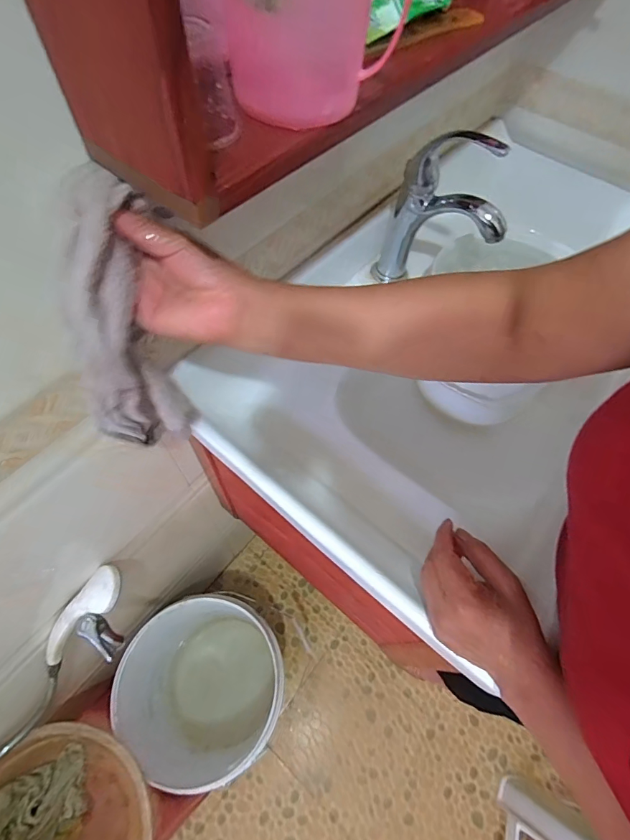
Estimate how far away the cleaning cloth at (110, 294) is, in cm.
33.7
